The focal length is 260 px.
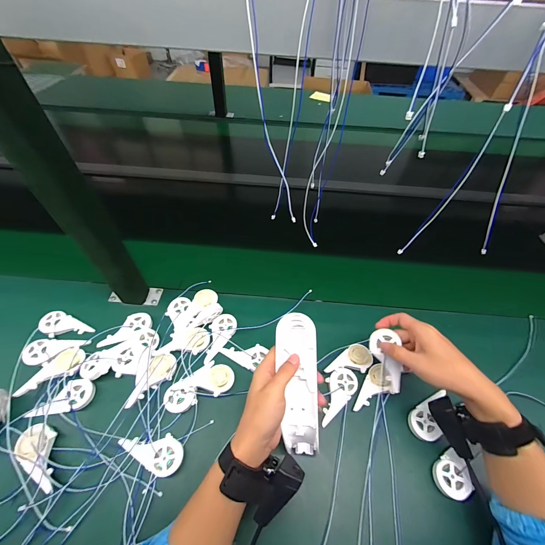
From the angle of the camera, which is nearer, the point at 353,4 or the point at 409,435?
the point at 353,4

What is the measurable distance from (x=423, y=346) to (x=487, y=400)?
8.2 cm

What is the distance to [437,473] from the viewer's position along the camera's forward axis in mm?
357

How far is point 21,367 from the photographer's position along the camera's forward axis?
1.386 feet

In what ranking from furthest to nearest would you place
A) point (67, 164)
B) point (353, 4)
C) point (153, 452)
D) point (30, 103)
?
point (153, 452), point (67, 164), point (30, 103), point (353, 4)

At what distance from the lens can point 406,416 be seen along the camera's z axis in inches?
16.20

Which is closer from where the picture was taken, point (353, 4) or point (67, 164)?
point (353, 4)

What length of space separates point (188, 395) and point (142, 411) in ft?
0.22

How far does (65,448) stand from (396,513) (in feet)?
1.55

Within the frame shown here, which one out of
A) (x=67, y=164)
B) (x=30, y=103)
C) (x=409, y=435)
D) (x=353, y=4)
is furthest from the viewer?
(x=409, y=435)

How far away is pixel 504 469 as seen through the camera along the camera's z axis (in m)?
0.30

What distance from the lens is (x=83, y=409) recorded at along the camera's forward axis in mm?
400

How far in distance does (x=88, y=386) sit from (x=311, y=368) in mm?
358

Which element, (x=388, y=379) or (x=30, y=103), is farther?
(x=388, y=379)

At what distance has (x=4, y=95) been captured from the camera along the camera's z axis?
24.2cm

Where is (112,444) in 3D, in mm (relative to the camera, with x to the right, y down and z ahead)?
(-227, 243, 364)

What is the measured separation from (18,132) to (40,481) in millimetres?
426

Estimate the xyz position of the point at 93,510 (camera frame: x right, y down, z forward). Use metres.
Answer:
(-0.229, 0.304, 0.329)

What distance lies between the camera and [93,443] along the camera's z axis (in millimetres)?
360

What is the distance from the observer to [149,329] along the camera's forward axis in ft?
1.54

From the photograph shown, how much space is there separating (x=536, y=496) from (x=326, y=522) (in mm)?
236

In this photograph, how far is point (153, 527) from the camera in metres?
0.33

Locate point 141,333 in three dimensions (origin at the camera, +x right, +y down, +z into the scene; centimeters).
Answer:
(-23.3, 10.8, 45.8)
